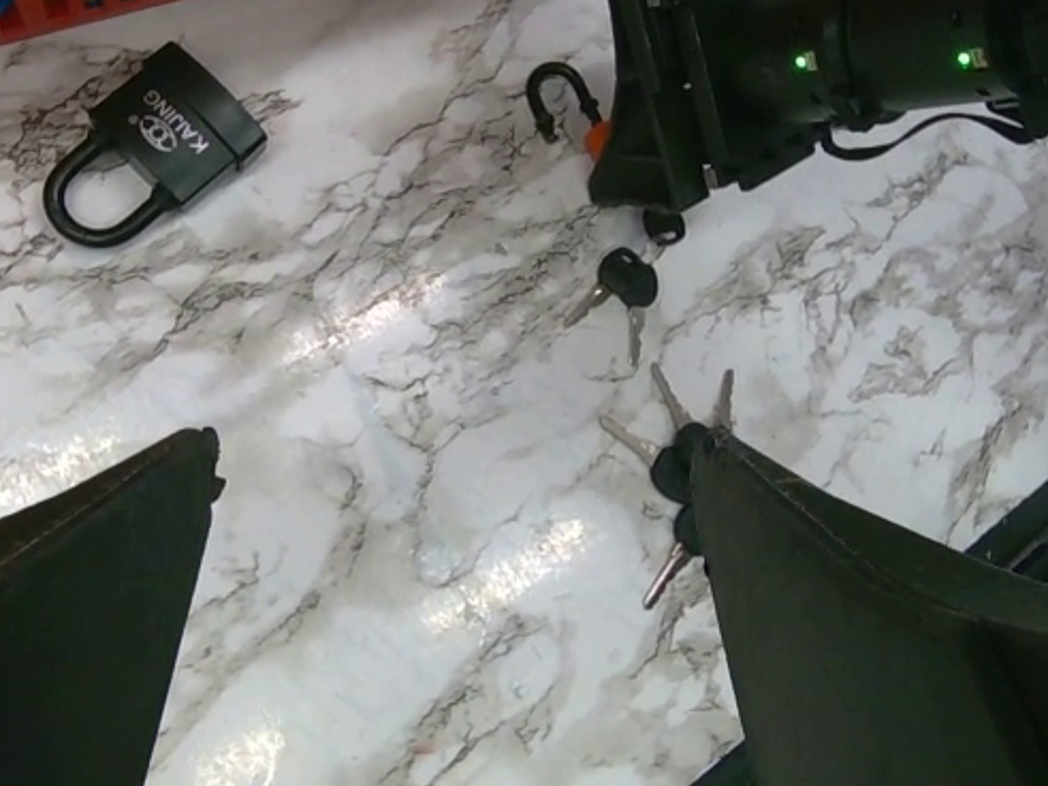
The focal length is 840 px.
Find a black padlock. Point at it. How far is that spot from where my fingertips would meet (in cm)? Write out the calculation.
Where the fingertips would meet: pixel (452, 451), depth ≈ 14.9 cm
Black padlock: pixel (152, 148), depth ≈ 33.6 cm
Ahead = object depth − fingertip depth = 33.6 − 14.9 = 18.7 cm
Right of the fingertips ≈ -12.9 cm
Down from the fingertips ≈ -9.8 cm
Distance = √(ahead² + right² + down²) = √(18.7² + (-12.9)² + (-9.8)²) = 24.7 cm
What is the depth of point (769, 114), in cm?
33.3
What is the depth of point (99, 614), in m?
0.105
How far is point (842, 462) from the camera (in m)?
0.467
